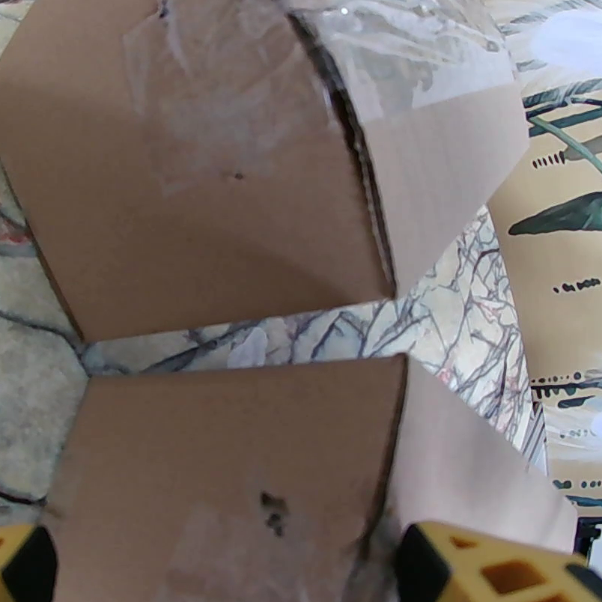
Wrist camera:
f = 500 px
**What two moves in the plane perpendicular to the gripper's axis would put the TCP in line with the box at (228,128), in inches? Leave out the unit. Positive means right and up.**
0.3, 2.7

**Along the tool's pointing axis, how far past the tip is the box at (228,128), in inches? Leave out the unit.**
2.4

